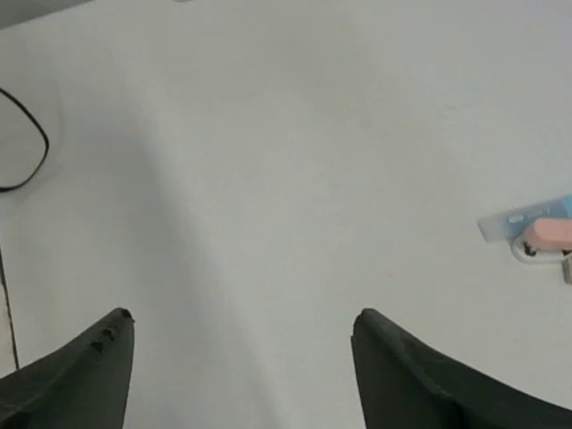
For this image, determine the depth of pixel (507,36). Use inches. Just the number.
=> 23.6
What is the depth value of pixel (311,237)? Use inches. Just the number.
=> 18.9
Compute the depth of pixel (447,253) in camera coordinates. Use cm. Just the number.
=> 46.7
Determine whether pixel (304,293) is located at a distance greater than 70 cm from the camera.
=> No.
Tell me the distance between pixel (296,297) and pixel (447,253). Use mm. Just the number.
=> 138
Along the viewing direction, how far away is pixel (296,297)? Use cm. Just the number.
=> 45.1
